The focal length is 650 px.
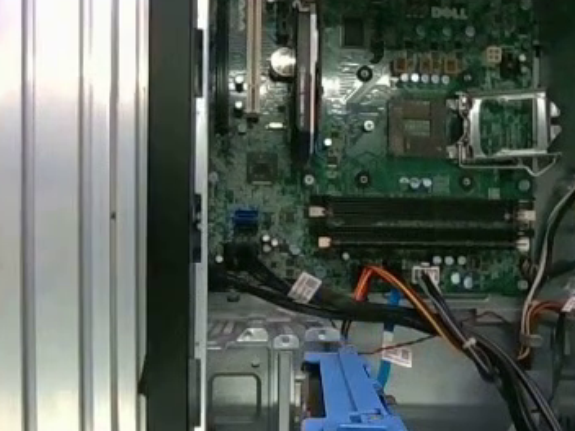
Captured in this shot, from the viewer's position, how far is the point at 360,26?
469 mm

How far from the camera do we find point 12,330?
1.510 ft

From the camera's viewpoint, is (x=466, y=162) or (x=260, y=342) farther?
(x=466, y=162)

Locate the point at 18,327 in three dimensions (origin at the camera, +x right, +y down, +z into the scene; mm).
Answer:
(-190, 80, 460)

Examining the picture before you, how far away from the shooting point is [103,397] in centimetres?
45.8

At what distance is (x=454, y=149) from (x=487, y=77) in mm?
58

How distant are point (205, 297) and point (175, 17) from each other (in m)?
0.13

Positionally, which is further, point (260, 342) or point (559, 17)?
point (559, 17)

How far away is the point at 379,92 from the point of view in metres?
0.47

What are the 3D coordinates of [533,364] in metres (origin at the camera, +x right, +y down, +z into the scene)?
(0.169, 0.103, 0.432)

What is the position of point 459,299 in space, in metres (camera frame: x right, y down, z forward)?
(0.125, 0.061, 0.462)

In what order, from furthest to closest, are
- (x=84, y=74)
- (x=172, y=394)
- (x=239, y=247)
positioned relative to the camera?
(x=84, y=74), (x=239, y=247), (x=172, y=394)

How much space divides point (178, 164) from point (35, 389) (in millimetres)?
255

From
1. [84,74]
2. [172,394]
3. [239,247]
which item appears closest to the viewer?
[172,394]

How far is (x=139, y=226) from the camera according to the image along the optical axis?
47.1 cm

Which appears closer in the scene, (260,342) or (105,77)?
(260,342)

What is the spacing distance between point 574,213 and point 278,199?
0.717 feet

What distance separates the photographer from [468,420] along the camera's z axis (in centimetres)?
46.9

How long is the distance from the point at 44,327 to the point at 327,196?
0.22 meters

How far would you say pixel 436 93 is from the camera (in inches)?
18.42

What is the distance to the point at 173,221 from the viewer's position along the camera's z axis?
29.6 centimetres

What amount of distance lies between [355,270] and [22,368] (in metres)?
0.25

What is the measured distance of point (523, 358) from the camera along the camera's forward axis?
1.424 ft
